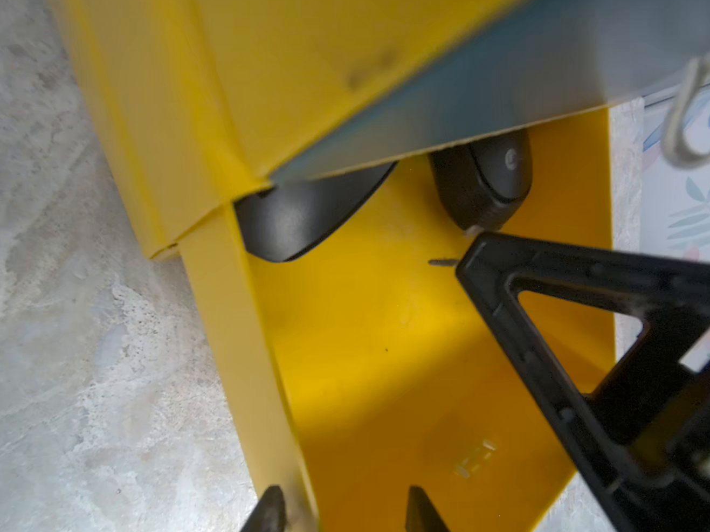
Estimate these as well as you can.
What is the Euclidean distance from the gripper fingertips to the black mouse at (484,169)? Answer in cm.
15.2

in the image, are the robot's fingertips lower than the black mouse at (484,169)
yes

